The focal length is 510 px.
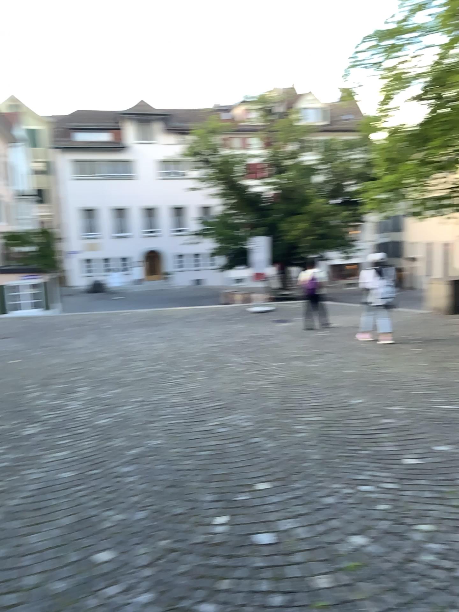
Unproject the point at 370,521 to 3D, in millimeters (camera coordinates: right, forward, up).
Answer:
(720, 2596, -1125)

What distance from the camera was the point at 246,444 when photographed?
3871 mm

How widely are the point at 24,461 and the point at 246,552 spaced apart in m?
2.10

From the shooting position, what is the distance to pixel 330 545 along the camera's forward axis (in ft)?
7.86

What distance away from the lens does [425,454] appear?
3486 mm

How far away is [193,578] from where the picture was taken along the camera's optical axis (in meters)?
2.20

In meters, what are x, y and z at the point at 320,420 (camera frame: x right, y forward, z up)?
(0.79, 4.38, -1.04)

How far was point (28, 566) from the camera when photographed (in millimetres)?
2361

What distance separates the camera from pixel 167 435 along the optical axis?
420 centimetres

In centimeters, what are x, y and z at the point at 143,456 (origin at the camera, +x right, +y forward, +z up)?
(-62, 372, -114)

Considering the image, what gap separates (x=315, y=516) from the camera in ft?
8.79

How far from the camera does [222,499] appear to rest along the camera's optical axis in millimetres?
2936

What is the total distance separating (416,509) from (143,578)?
145 centimetres

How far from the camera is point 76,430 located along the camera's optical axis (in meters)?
4.47

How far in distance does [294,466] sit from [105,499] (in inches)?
48.2
